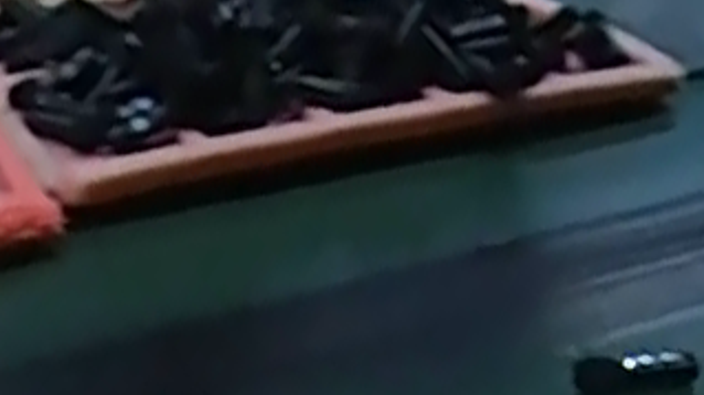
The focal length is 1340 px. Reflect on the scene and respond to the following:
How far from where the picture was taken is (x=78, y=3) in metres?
1.044

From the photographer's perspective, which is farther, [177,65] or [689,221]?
[177,65]

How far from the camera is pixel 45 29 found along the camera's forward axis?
1013 millimetres

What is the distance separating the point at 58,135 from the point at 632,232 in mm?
377

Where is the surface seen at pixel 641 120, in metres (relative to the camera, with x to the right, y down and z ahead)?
(0.213, -0.057, 1.015)

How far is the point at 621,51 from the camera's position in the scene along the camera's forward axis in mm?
1050

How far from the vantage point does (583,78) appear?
3.354 ft

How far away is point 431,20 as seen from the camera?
101.2cm

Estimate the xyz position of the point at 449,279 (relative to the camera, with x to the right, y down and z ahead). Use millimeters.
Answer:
(56, 48, 784)

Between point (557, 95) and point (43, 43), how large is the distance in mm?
382

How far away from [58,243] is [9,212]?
0.036 m

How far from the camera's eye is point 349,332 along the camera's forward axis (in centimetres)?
76.7

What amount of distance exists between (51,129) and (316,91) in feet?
0.596

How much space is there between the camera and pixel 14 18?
3.383 ft

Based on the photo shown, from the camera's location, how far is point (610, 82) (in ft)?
3.280

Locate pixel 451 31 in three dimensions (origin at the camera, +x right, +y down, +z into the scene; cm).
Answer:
(7.3, -12.2, 101.0)

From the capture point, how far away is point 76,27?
1.001 meters

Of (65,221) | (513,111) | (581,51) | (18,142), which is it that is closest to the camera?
(65,221)

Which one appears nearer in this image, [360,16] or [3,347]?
[3,347]

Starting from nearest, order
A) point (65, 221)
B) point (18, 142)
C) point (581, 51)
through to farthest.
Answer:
1. point (65, 221)
2. point (18, 142)
3. point (581, 51)

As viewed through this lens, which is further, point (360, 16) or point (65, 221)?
point (360, 16)

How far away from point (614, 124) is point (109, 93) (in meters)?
0.370

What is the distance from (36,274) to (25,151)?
0.327 feet
